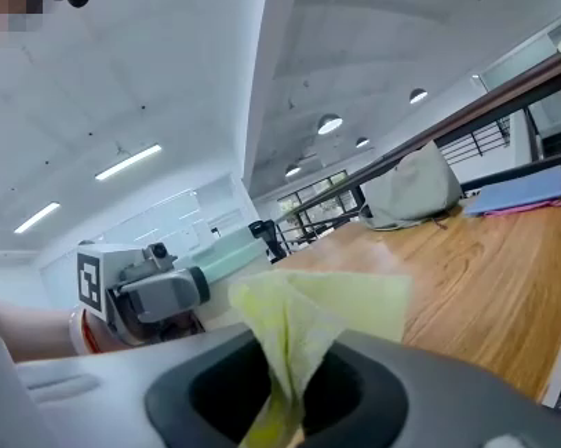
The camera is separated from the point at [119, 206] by 3714 millimeters.
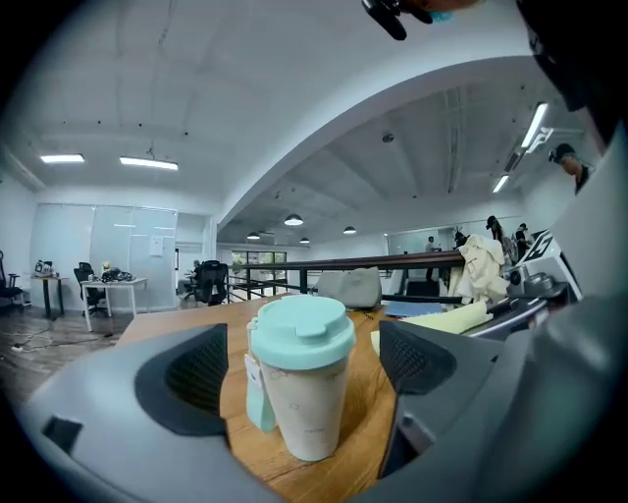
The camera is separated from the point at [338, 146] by 2903 millimeters.
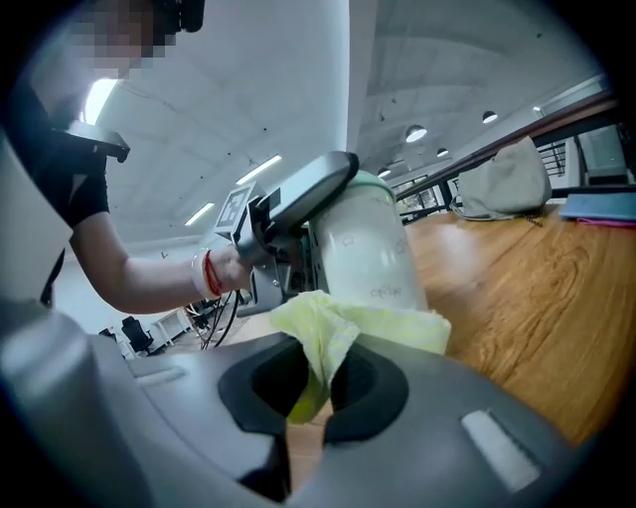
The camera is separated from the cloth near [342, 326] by 86 millimeters.
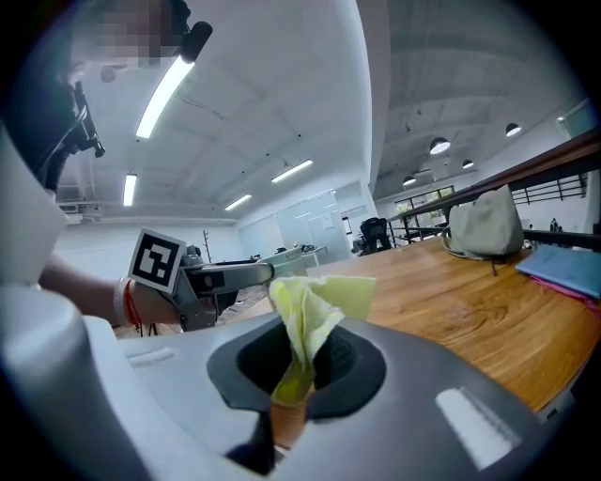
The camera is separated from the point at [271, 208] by 5073 millimeters.
